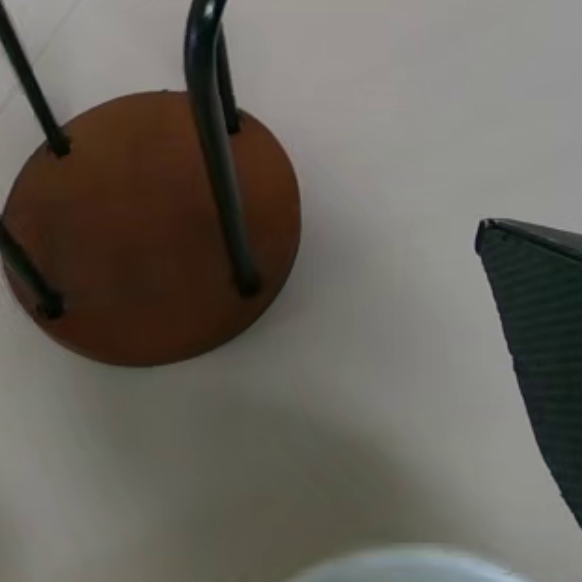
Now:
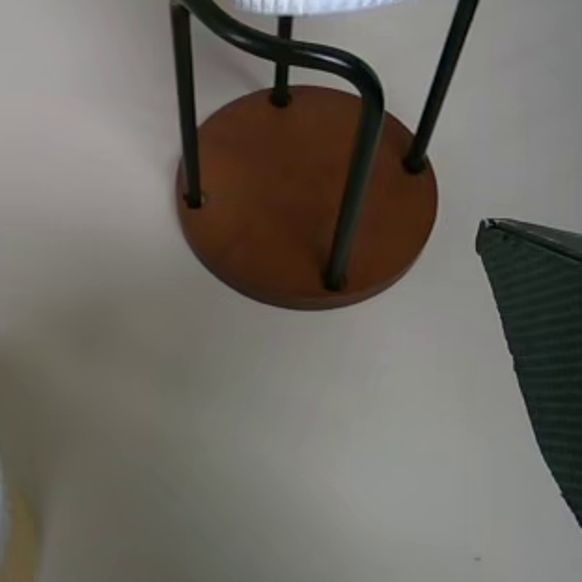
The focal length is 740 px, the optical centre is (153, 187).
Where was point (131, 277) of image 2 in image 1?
hidden
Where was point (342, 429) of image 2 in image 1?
out of view
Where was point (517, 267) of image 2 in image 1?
on the gripper
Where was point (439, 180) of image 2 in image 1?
out of view
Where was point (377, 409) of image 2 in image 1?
out of view
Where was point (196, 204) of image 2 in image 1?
out of view
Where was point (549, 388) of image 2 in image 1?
on the gripper
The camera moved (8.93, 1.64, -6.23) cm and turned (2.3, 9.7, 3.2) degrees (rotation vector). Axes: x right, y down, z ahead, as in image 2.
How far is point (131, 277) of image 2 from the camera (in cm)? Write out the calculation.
In image 1: hidden, so can't triangulate
Estimated depth ≈ 29.1 cm
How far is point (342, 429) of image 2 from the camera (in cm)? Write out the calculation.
In image 1: out of view, so can't triangulate
Estimated depth ≈ 25.1 cm
